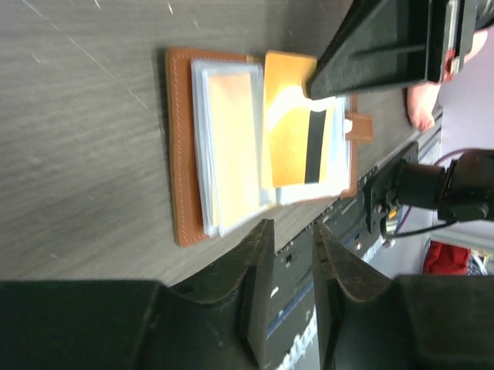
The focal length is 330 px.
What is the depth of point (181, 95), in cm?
16.2
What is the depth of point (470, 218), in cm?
39.2
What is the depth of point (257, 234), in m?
0.121
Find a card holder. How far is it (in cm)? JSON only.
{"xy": [180, 55], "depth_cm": 15.7}
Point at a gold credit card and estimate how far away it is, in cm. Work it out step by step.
Pixel: (298, 117)
Opposite edges: (297, 183), (300, 55)
Size in pixels = √((300 − 297)² + (183 − 55)²) = 128 px
Real size ≈ 8.4 cm
Depth = focal length × real size ÷ size in pixels = 330 × 8.4 ÷ 128 = 21.7 cm
